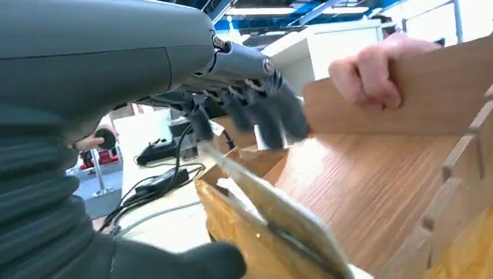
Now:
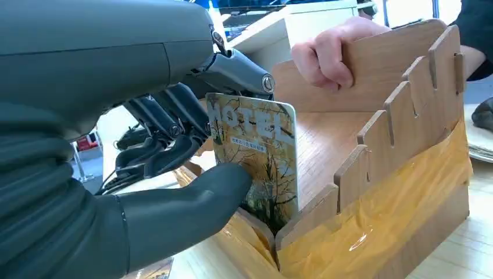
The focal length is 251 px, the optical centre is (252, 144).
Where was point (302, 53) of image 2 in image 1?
[341, 70]
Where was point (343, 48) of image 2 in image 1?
[390, 65]
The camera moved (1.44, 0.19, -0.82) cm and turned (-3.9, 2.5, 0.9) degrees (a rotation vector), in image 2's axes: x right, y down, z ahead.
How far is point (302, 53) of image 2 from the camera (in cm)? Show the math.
Same point in image 1: (341, 70)
Lens distortion: small
With the camera's turn undone = (341, 70) rotated by (3.9, -2.5, -0.9) degrees = (329, 51)
Parallax in x = 329 - 302 = 27 px
Pixels from centre = 329 - 252 = 77 px
Depth = (focal length * move right - pixels from centre * move ahead) / parallax = (251 * 1.44 - 77 * (-0.82)) / 27 = (361.44 - (-63.14)) / 27 = 424.58 / 27 = 15.7 cm
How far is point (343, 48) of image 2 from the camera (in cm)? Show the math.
Same point in image 1: (390, 65)
Lens distortion: small
With the camera's turn undone = (390, 65) rotated by (3.9, -2.5, -0.9) degrees = (378, 46)
Parallax in x = 378 - 343 = 35 px
Pixels from centre = 378 - 252 = 126 px
Depth = (focal length * move right - pixels from centre * move ahead) / parallax = (251 * 1.44 - 126 * (-0.82)) / 35 = (361.44 - (-103.32)) / 35 = 464.76 / 35 = 13.3 cm
